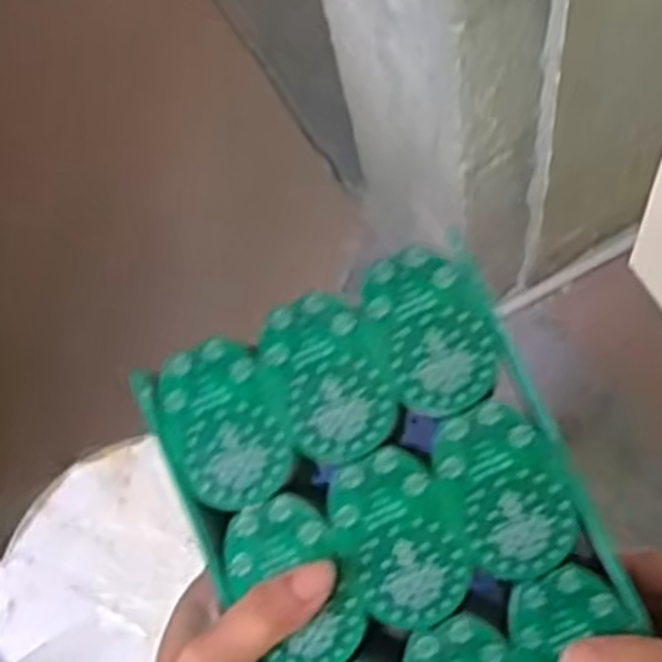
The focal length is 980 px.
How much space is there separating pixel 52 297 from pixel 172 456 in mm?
1601

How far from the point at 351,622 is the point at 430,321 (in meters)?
0.12

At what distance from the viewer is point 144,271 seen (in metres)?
2.02

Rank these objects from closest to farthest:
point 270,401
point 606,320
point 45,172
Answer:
1. point 270,401
2. point 606,320
3. point 45,172

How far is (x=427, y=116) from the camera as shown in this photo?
1139 mm

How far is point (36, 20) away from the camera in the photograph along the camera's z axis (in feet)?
6.51

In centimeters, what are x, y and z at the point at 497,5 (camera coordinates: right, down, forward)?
(15.7, -29.5, 93.2)

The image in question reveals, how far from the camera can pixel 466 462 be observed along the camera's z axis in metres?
0.37

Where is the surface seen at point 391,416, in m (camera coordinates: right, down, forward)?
(0.025, 0.034, 0.385)

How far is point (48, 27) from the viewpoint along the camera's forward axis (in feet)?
6.50

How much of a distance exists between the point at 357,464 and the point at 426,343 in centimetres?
5.6

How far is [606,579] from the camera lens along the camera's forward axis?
35.5cm

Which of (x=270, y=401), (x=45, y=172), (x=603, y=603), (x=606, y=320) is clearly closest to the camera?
(x=603, y=603)

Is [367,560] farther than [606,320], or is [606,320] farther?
[606,320]

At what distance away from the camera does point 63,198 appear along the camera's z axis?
6.457 ft

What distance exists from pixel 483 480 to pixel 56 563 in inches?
22.95

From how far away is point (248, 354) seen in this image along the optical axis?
15.96 inches

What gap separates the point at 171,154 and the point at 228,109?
0.464 ft

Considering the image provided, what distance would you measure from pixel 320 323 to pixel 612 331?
1137 mm

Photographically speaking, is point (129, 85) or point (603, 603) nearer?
point (603, 603)

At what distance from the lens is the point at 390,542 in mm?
370

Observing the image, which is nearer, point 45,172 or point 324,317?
point 324,317

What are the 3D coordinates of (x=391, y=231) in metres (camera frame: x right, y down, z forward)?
(0.101, -0.152, 1.573)
